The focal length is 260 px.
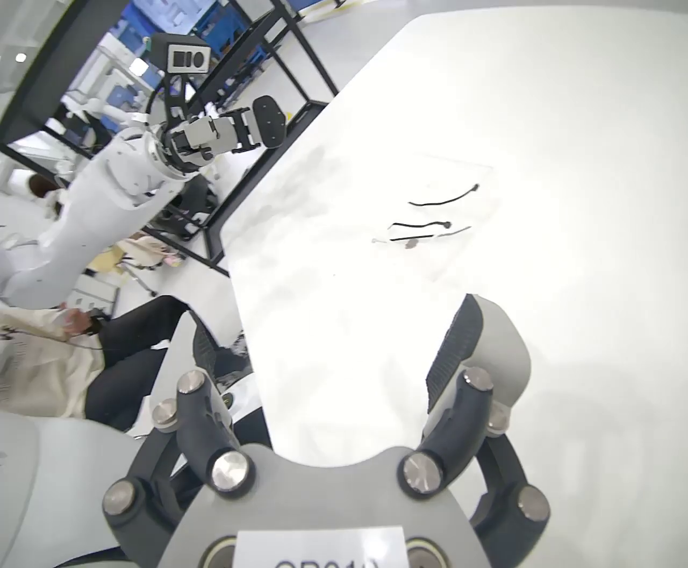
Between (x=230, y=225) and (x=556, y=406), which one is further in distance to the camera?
(x=230, y=225)

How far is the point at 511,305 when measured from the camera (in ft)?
0.629

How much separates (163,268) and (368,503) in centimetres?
272.8

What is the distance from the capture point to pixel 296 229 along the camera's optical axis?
401 mm

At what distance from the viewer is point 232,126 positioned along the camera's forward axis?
1.117 feet

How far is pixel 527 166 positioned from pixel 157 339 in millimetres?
1087

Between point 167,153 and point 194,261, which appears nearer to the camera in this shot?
point 167,153

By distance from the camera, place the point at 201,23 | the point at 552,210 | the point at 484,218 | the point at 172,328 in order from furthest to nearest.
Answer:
the point at 201,23
the point at 172,328
the point at 484,218
the point at 552,210

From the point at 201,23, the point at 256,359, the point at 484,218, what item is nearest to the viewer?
the point at 484,218

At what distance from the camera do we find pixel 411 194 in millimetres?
299

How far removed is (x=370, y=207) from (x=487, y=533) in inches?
12.20

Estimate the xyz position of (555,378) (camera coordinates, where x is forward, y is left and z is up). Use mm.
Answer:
(158, -140, -67)

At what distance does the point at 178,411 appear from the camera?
0.069m

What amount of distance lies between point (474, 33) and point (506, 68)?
134mm

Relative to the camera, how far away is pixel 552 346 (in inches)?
6.55

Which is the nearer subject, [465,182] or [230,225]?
[465,182]

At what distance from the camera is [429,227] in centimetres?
26.5

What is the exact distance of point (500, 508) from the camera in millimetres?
60

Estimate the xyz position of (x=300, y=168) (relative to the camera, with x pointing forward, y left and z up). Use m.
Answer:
(0.476, 0.071, 0.195)

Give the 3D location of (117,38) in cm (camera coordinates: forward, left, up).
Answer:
(279.5, 266.0, 284.6)

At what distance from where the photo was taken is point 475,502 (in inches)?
6.04

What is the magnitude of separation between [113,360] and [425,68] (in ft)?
3.889

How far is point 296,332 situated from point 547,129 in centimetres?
33.6
